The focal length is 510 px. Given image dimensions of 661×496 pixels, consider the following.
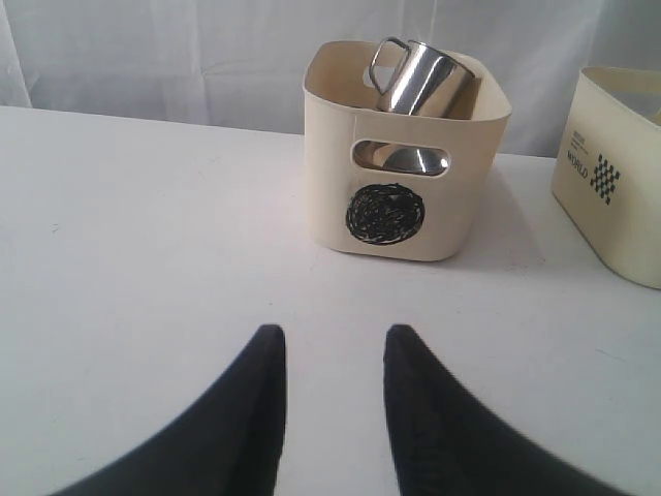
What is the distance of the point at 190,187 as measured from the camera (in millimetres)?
561

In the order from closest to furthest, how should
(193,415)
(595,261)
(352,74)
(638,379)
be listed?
(193,415) < (638,379) < (595,261) < (352,74)

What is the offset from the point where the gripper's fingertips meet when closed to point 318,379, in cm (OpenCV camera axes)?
(-0.9, 7.3, 22.6)

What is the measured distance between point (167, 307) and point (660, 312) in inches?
16.13

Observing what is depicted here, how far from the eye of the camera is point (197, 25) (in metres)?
0.704

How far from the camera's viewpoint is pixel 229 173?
1.969 ft

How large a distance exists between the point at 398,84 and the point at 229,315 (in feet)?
1.025

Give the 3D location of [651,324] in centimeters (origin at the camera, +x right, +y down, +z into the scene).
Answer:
(26.8, 8.3, 42.7)

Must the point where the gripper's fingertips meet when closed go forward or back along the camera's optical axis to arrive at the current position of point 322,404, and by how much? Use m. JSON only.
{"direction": "forward", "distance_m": 0.209}

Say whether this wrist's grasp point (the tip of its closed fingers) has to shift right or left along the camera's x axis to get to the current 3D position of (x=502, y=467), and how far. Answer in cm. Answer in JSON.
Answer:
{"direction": "right", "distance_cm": 2.0}

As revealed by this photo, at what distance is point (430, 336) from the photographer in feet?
1.285

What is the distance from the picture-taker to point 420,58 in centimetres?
52.4

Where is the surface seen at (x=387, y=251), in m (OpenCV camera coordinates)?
(0.053, 0.024, 0.462)

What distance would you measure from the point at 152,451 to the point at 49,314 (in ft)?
1.180

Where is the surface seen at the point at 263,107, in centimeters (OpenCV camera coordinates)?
(-9.7, -17.4, 75.8)

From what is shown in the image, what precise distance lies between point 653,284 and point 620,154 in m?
0.122

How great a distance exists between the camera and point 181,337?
368 mm

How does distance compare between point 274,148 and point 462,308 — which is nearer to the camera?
point 462,308

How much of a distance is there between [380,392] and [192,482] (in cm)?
29.5

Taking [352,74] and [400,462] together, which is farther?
[352,74]

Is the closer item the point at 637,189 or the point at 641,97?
the point at 637,189

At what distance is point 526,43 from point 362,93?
26.2 cm

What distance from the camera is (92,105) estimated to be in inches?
30.43

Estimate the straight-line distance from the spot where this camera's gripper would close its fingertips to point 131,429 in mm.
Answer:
235

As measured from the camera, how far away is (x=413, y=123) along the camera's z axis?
38.4 cm

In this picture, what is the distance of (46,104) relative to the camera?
776 mm

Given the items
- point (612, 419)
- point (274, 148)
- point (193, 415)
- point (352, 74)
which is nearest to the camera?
point (193, 415)
